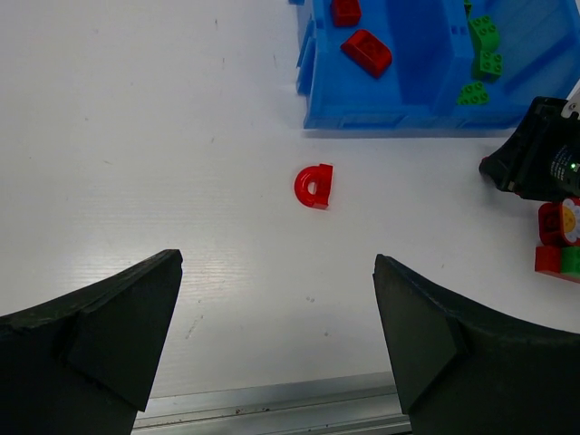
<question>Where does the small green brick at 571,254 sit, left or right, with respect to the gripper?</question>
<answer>right</answer>
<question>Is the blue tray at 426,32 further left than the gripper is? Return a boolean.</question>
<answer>false</answer>
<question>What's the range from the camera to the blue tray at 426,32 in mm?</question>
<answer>398 mm</answer>
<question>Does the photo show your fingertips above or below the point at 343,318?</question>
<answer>above</answer>
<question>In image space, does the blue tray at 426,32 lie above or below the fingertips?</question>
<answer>above</answer>
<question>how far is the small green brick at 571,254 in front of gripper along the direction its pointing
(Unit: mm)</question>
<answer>150 mm</answer>
